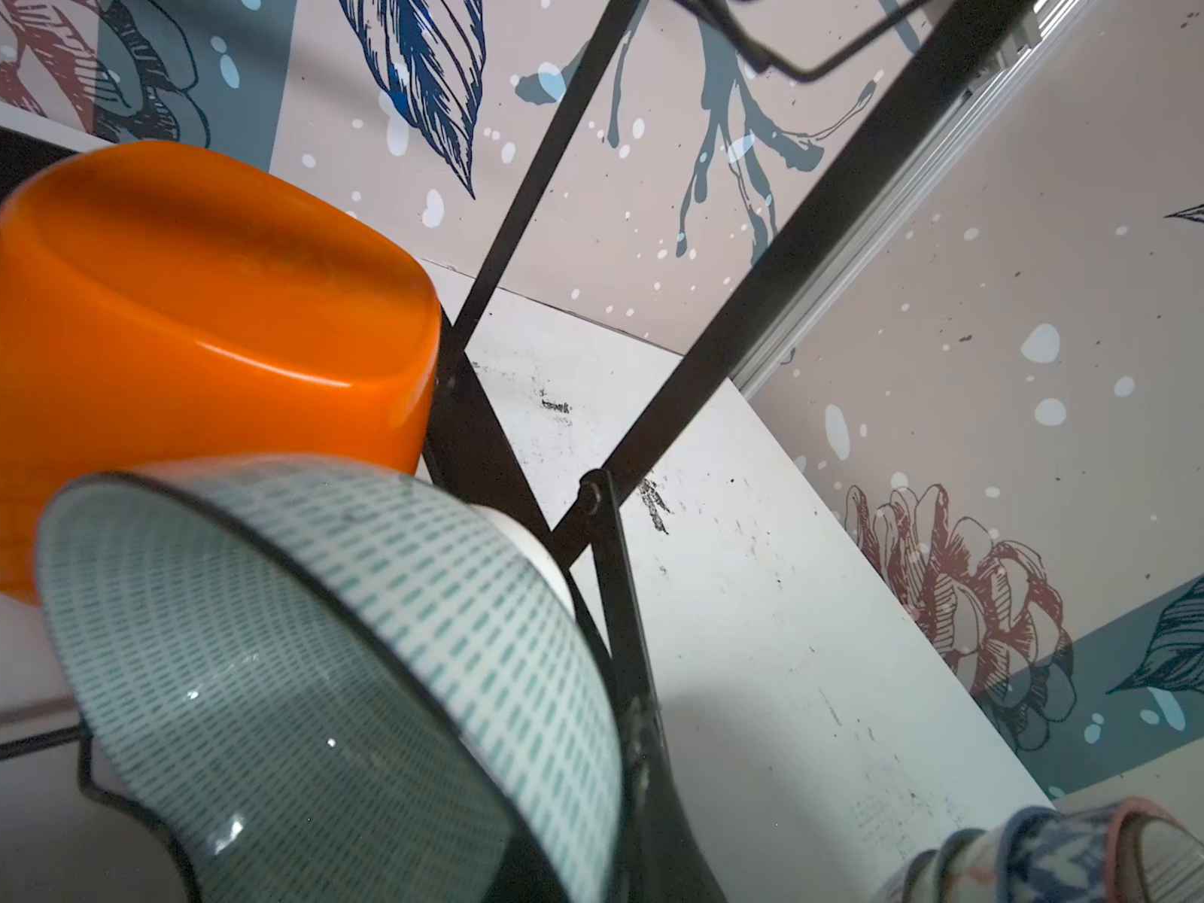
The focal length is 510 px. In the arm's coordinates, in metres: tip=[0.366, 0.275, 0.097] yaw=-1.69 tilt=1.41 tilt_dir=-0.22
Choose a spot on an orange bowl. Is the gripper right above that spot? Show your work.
Orange bowl: pixel (189, 314)
Going straight down, the gripper lands at: (410, 877)
Gap right in the image ≈ -0.098 m
Gap up in the image ≈ 0.052 m
Image right, in the arm's axes = (cos(yaw), sin(yaw)) = (cos(-1.69), sin(-1.69)) = (-0.119, -0.993)
Image up, in the arm's axes = (-sin(yaw), cos(yaw)) = (0.993, -0.119)
Move = gap right * image right + gap up * image up = -0.098 * (-0.119, -0.993) + 0.052 * (0.993, -0.119) = (0.063, 0.091) m
Goal = tip + move = (0.366, 0.275) + (0.063, 0.091) = (0.429, 0.366) m
Distance to move = sqrt(0.063^2 + 0.091^2) = 0.111 m
Lined up (within 0.02 m)? 0.111 >= 0.02, so no
